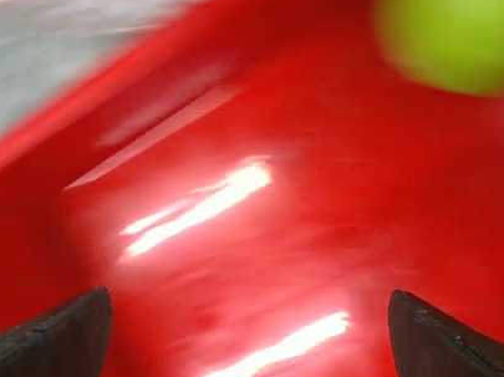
For the green apple near [474, 21] to get to the red tray near [245, 177], it must be dragged across the image to the left.
In terms of distance from the viewer, the green apple near [474, 21] is, compared with the red tray near [245, 177], closer.
The vertical direction in the picture that takes the red tray near [245, 177] to the green apple near [474, 21] is up.
